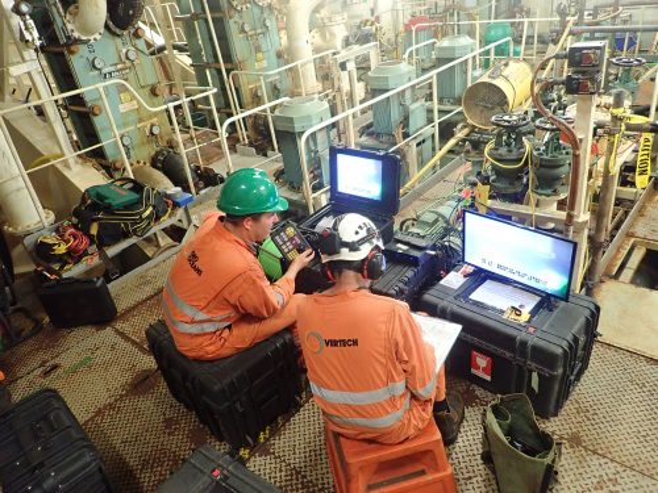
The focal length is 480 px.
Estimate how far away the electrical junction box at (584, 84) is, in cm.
271.9
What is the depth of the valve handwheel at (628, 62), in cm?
329.1
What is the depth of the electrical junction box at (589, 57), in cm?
265.2
